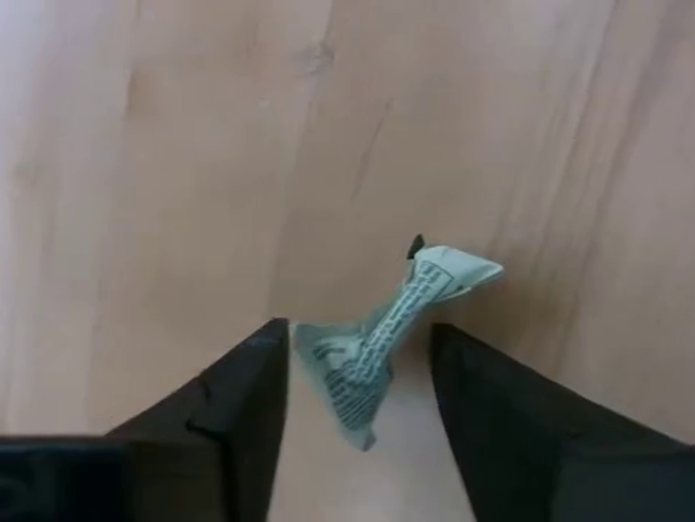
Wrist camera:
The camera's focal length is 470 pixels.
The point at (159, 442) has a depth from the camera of 4.1 cm.
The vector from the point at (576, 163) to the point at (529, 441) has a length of 6.7 cm.
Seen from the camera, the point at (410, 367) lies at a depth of 11.4 cm.
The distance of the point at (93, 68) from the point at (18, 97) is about 2.4 cm.
